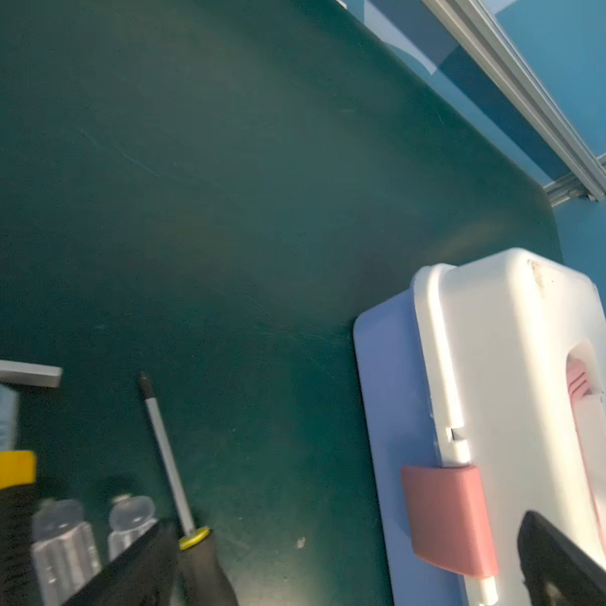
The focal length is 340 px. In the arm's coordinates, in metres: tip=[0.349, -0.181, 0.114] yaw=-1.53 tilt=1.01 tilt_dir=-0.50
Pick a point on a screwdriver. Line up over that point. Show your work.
Screwdriver: at (208, 586)
Where the gripper would land: (213, 491)
Gap right in the picture ≈ 0.002 m
Gap up in the picture ≈ -0.038 m
Picture right, in the arm's axes = (cos(yaw), sin(yaw)) = (cos(-1.53), sin(-1.53)) = (0.041, -0.999)
Picture up, in the arm's axes = (-sin(yaw), cos(yaw)) = (0.999, 0.041)
Move = gap right * picture right + gap up * picture up = 0.002 * (0.041, -0.999) + (-0.038) * (0.999, 0.041) = (-0.038, -0.004) m
Goal = tip + move = (0.349, -0.181) + (-0.038, -0.004) = (0.311, -0.185) m
Distance to move = sqrt((-0.038)^2 + (-0.004)^2) = 0.038 m
Lined up before moving (within 0.02 m)? 0.038 >= 0.02, so no
